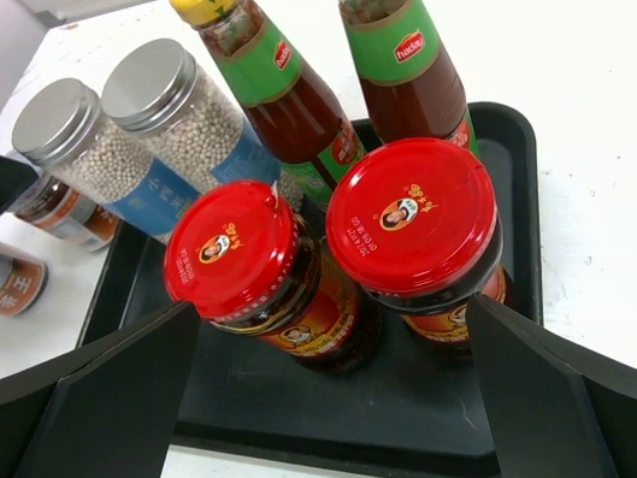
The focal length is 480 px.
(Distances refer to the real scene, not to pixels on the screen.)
<question>Length of the straight line joining point <90, 83> and point <160, 450>? Tell me briefly.</question>
<answer>Close to 23.5 inches.</answer>
<question>which is nearer, point <160, 450> or point <306, 155>
Answer in a sentence.</question>
<answer>Point <160, 450> is closest.</answer>
<question>Check which of point <189, 195> and point <90, 83> is farther from the camera. Answer in a sentence.</question>
<answer>Point <90, 83> lies farther out.</answer>
<question>If I'm looking through this camera, how far away is point <614, 175>? Tell me briefly.</question>
<answer>Estimated at 11.1 inches.</answer>
